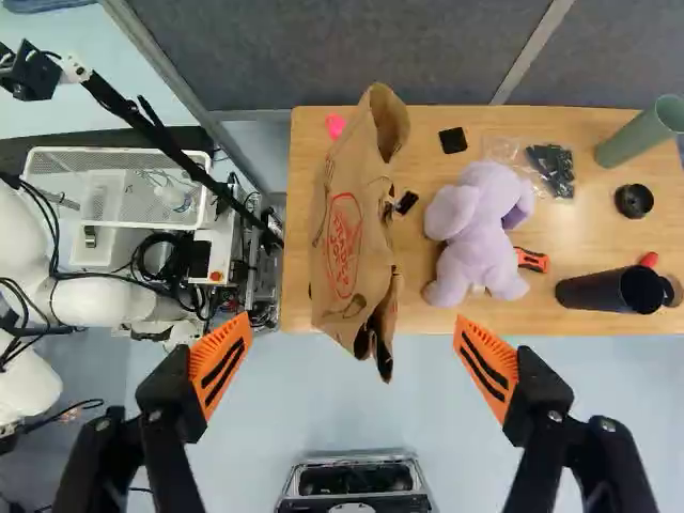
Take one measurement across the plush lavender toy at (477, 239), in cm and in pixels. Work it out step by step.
Physical size ~ 25.5 cm
Edge pixels: (477, 288), (479, 160)
Apparent size = sqrt((479 - 477)**2 + (288 - 160)**2) = 128 px
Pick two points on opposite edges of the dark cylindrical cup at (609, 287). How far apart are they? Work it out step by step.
Physical size ~ 7.4 cm
Edge pixels: (609, 270), (609, 310)
Apparent size = 310 - 270 = 40 px
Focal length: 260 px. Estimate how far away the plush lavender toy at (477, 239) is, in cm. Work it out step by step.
Distance = focal length * physical size / apparent size = 260 * 25.5 / 128 = 51.8 cm
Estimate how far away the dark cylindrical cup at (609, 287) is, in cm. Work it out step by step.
Distance = focal length * physical size / apparent size = 260 * 7.4 / 40 = 48.1 cm
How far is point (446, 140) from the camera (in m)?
0.66
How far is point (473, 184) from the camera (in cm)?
47.1
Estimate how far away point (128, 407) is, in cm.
126.2
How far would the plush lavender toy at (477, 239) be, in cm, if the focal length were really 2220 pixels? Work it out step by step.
Distance = focal length * physical size / apparent size = 2220 * 25.5 / 128 = 442.3 cm
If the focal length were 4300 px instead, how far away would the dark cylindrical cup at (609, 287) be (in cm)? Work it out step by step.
Distance = focal length * physical size / apparent size = 4300 * 7.4 / 40 = 795.5 cm
